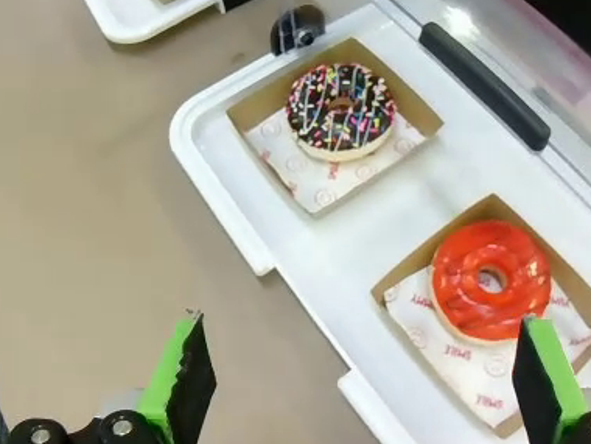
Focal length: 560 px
Prompt: how far away is the dark sprinkled donut at pixel x=338, y=108 from the camera in this shot
Response: ~0.473 m

Prompt: Camera-to-red-glazed donut at pixel x=490, y=276 range?
Response: ~0.412 m

Prompt: From where the camera sits, does the surface at x=89, y=150 lie nearer than the surface at x=456, y=75?
Response: No

Prompt: Depth check: which is nearer the camera, the surface at x=370, y=345 or the surface at x=42, y=134?
Response: The surface at x=370, y=345

Prompt: Looking at this photo, what's the depth of the surface at x=0, y=345?
Response: ~0.446 m

Prompt: Compared to the surface at x=532, y=86, how much farther from the lens is the surface at x=61, y=262?
Response: ~0.194 m

Prompt: Kindly provide the distance between the dark sprinkled donut at pixel x=338, y=108 and the red-glazed donut at pixel x=490, y=276.
Response: ~0.189 m

